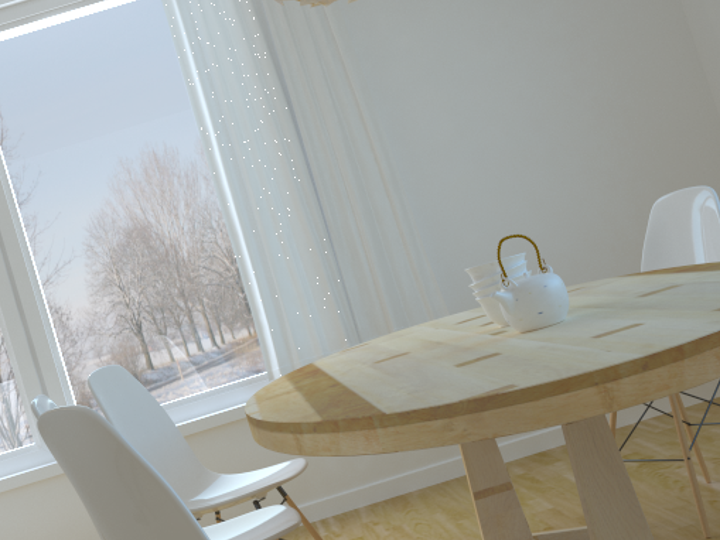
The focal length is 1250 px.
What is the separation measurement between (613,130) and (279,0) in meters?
2.71

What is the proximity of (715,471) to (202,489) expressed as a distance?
167cm

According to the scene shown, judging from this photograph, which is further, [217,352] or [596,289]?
[217,352]

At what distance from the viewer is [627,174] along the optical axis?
5426mm

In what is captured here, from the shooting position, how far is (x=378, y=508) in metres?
5.14

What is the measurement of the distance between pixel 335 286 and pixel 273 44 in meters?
1.05

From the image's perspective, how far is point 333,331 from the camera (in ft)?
16.9

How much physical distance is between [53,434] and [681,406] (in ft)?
8.17

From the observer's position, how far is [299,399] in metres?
2.79

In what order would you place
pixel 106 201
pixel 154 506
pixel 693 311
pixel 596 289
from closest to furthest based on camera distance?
pixel 154 506
pixel 693 311
pixel 596 289
pixel 106 201

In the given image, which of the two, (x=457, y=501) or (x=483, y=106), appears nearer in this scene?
(x=457, y=501)

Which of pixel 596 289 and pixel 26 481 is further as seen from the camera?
pixel 26 481

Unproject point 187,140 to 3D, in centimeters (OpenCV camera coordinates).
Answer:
(-74, -56, 532)

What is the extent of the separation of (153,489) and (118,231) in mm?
3549

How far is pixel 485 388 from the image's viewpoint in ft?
6.77

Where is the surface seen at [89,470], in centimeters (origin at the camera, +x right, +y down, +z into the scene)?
(-42, 31, 192)

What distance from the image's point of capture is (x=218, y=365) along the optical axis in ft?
17.4

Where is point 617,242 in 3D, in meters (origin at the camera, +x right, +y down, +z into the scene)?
(1.07, -0.12, 5.41)

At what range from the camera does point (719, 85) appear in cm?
538

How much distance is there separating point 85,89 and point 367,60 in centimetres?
121

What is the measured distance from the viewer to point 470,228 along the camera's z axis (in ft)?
17.5

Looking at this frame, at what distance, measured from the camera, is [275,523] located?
113 inches

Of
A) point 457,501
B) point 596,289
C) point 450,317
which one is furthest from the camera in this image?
point 457,501
